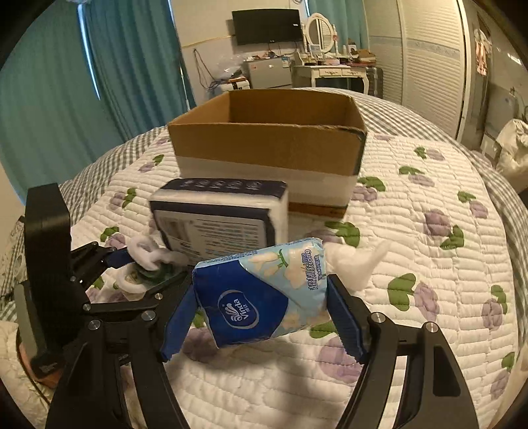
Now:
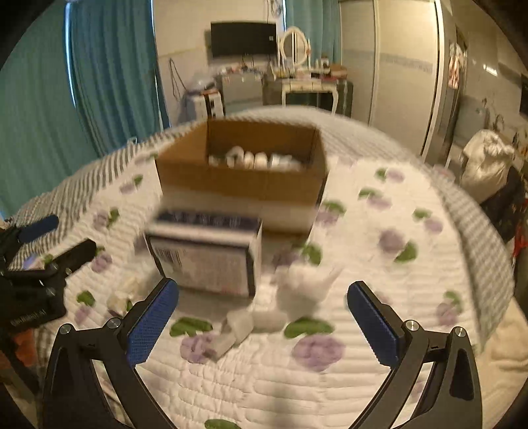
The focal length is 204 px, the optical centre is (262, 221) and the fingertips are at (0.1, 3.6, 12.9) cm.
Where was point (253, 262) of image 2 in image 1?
[276, 231]
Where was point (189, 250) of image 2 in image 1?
[199, 220]
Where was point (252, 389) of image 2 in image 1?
[261, 401]
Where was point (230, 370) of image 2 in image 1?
[238, 373]
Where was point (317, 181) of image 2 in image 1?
[354, 144]
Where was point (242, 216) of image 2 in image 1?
[264, 181]
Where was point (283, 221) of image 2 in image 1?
[315, 192]
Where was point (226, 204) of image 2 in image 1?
[248, 173]
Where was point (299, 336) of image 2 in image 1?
[330, 335]
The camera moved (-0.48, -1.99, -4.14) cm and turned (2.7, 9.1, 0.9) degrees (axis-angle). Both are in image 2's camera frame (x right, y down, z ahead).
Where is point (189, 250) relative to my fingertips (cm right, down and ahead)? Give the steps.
Same point in image 1: (199, 220)
Lens distortion: small
Corrected for the turn = (199, 220) rotated by (-2.7, -9.1, -0.9) degrees = (161, 231)
Disparity in x = 161 - 189 = -28 px
Pixels from centre = 161 - 262 = -101 px
Depth = (focal length * move right - pixels from centre * move ahead) / disparity = (204 * (-0.48) - (-101) * (-4.14)) / (-28) = (-97.92 - 418.14) / (-28) = -516.06 / (-28) = 18.4 cm
Right of the camera ≈ -7.0 cm
Down from the camera ≈ 2.8 cm
Offset = (right, down, depth) - fingertips = (-7.0, 2.8, 18.4) - (0.1, 3.6, 12.9) = (-7.1, -0.8, 5.5) cm
Is that point where the fingertips would close? no
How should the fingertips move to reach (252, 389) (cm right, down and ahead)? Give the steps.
Same point in image 1: (261, 401)
Lens distortion: noticeable, but triangulation still works here
Corrected for the turn = (261, 401) rotated by (-2.7, -9.1, -0.9) degrees = (231, 422)
Disparity in y = 422 - 389 = 33 px
Pixels from centre = 422 - 221 = 201 px
Depth = (focal length * move down - pixels from centre * move ahead) / disparity = (204 * (-1.99) - 201 * (-4.14)) / 33 = (-405.96 - (-832.14)) / 33 = 426.18 / 33 = 12.9 cm
Right of the camera ≈ -0.9 cm
Down from the camera ≈ 14.3 cm
Offset = (right, down, depth) - fingertips = (-0.9, 14.3, 12.9) - (0.1, 3.6, 12.9) = (-1.0, 10.7, 0.0) cm
Is that point where the fingertips would close? no
